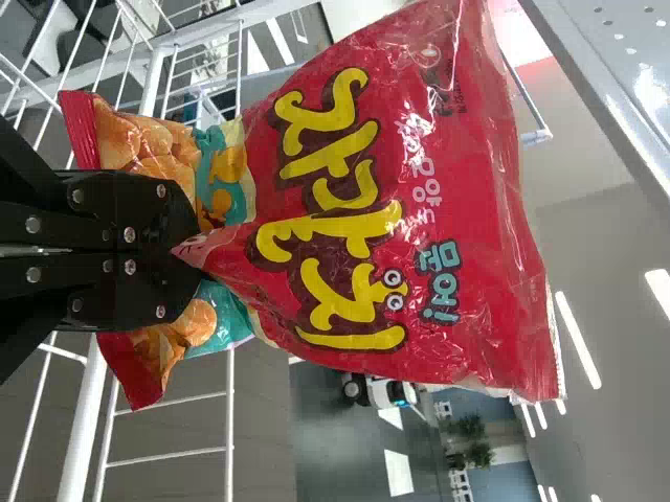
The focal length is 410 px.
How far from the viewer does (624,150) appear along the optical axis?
0.234 metres

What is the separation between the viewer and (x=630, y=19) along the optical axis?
27.1 centimetres

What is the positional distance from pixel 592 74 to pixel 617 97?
2.5 cm

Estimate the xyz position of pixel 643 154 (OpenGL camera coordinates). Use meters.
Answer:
(0.165, 0.052, -0.222)

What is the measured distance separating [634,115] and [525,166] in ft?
4.107

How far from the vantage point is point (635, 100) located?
0.791ft

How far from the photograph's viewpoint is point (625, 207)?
133.7 cm

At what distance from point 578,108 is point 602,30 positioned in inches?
55.12

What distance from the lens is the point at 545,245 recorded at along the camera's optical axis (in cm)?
149.2

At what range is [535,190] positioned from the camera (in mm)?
1332

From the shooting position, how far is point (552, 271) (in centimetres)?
166.5

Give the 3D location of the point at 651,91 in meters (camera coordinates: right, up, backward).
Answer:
(0.184, 0.093, -0.241)

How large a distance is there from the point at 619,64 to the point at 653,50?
2.1 cm

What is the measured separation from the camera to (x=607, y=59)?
0.261m

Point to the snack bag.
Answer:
[387,209]
